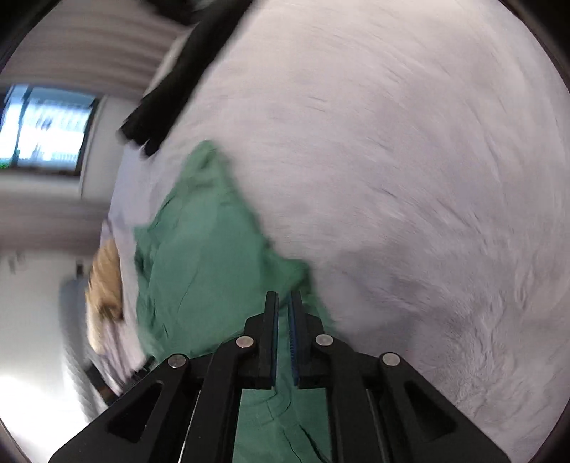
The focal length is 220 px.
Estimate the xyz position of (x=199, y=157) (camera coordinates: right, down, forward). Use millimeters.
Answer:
(-93, -98, 228)

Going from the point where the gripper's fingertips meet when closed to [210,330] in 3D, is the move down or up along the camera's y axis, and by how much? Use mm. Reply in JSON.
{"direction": "down", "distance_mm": 50}

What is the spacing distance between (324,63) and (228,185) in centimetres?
13.4

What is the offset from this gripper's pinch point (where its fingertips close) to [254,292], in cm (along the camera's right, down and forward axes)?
(-2.1, 0.2, 3.6)

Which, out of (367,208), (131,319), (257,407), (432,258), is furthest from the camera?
(131,319)

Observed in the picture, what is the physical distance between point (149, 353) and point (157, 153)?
0.45 m

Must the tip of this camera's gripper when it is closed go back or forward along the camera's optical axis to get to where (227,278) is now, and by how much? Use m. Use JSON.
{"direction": "forward", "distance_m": 0.054}

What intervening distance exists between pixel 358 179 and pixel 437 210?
0.05 meters

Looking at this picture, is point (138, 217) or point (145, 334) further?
point (138, 217)

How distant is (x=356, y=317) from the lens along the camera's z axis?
0.11m

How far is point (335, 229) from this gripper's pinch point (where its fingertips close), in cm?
5.4

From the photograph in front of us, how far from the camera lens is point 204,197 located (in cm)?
21.6

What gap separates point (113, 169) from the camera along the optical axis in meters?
1.32

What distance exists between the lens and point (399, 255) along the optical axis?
0.10 meters

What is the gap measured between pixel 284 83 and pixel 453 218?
162mm

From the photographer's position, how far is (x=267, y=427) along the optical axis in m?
0.14

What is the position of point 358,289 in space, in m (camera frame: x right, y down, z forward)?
(0.044, 0.026, 0.114)

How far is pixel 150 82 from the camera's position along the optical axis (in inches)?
40.19

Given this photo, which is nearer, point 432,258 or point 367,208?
point 432,258

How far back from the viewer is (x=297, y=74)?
138 mm

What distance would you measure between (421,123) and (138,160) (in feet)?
2.45

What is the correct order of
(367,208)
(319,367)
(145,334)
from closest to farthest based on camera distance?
(319,367) < (367,208) < (145,334)

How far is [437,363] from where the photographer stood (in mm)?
76

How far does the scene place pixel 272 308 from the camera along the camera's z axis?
10.1 centimetres

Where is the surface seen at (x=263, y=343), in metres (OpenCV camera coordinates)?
(-0.006, 0.038, 0.077)

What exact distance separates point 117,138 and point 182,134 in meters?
1.53

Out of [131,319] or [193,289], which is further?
[131,319]
